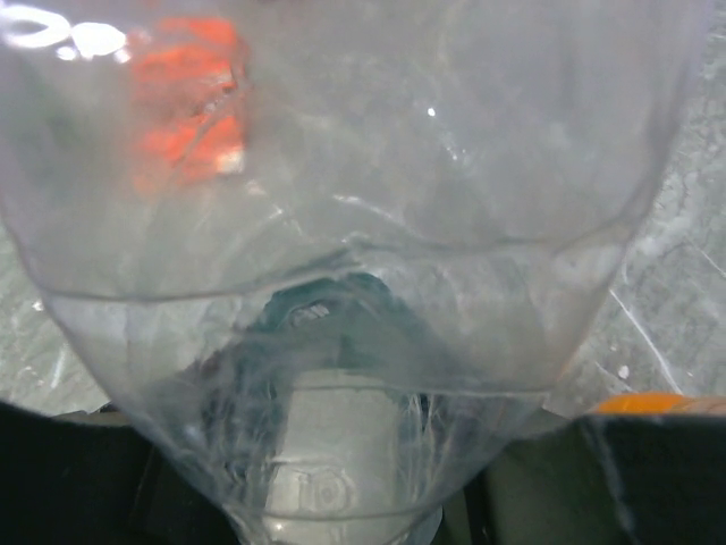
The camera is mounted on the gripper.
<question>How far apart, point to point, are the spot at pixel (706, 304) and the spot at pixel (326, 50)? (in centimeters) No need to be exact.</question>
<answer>Roughly 42cm</answer>
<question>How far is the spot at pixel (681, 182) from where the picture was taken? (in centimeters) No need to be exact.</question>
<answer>Roughly 34cm</answer>
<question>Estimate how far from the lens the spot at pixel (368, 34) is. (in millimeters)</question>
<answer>Roughly 478mm</answer>
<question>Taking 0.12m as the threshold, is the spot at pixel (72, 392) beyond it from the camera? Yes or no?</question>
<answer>Yes</answer>
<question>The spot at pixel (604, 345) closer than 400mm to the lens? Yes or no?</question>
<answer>Yes</answer>
